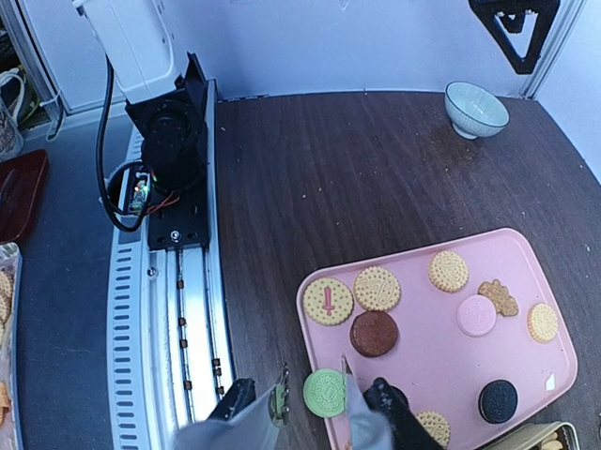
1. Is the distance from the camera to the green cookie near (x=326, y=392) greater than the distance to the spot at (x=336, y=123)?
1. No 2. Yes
1
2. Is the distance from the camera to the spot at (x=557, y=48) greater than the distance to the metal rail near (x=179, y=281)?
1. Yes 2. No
1
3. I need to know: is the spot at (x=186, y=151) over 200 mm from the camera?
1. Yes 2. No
1
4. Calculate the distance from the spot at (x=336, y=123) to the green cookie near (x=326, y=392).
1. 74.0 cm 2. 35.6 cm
2
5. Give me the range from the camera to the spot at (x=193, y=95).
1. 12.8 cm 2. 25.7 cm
2
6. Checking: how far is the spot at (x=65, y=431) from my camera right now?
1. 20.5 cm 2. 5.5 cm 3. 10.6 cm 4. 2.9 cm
1
